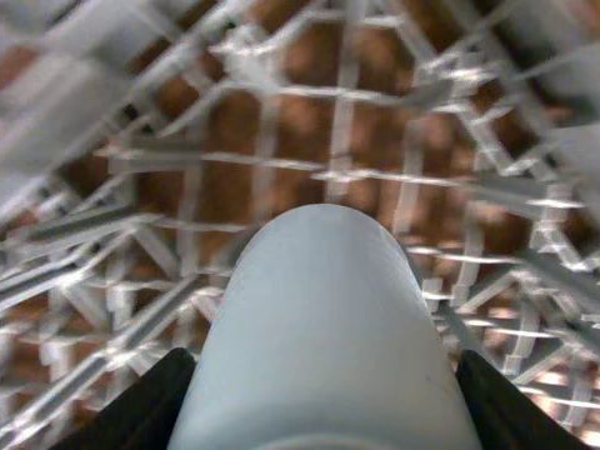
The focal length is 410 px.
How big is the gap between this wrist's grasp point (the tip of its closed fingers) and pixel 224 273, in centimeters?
15.0

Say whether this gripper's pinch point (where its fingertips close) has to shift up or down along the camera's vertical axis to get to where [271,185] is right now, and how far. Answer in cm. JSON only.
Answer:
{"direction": "up", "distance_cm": 5.7}

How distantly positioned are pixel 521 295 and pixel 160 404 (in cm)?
20.3

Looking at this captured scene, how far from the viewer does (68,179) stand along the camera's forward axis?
236mm

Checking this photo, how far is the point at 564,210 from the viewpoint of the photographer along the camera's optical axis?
0.708 feet

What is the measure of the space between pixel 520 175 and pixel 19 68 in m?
0.23

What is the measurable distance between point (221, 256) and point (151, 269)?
0.134ft

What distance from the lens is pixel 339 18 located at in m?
0.20

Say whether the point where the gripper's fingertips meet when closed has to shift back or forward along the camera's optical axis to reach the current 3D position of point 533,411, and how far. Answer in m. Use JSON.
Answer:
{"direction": "back", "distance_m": 0.027}

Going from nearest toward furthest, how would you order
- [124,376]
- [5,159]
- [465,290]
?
[5,159] → [465,290] → [124,376]

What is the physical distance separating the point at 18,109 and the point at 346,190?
15.3 centimetres

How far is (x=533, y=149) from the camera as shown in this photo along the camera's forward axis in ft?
0.67

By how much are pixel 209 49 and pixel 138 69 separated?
38 millimetres

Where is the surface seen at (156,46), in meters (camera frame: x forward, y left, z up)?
(0.209, 0.073, 0.091)

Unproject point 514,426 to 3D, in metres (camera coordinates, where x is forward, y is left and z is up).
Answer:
(0.069, -0.038, -0.035)

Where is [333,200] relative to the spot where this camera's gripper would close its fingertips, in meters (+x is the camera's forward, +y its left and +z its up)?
(0.129, -0.014, 0.048)

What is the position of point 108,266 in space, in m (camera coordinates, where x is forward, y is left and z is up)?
(0.237, 0.109, -0.024)

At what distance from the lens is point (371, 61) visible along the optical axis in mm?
210

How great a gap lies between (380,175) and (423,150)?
0.087ft

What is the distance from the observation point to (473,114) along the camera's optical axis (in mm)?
206

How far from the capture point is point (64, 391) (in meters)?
0.20

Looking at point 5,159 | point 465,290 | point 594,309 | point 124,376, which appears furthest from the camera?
point 124,376

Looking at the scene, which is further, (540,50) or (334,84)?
(334,84)

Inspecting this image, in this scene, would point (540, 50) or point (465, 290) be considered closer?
point (540, 50)

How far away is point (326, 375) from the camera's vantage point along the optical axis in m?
0.07

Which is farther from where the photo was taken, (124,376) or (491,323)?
(124,376)

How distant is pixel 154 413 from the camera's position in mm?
79
